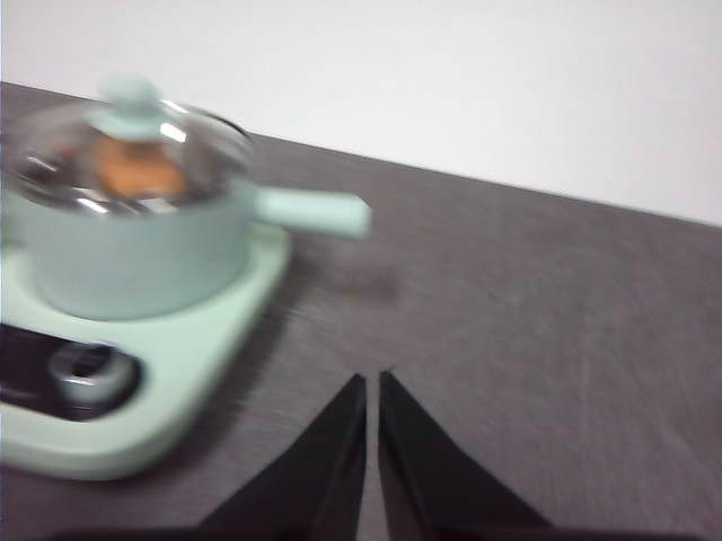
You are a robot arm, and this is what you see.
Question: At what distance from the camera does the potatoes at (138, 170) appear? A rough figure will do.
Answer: I'd say 0.33 meters.

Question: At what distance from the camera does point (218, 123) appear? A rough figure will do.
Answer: I'd say 0.38 meters.

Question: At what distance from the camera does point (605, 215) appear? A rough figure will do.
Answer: I'd say 0.69 meters.

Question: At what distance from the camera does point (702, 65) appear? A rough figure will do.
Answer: I'd say 0.61 meters.

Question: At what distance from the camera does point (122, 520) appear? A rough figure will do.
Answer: I'd say 0.28 meters.

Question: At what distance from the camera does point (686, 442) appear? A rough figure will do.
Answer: I'd say 0.38 meters.

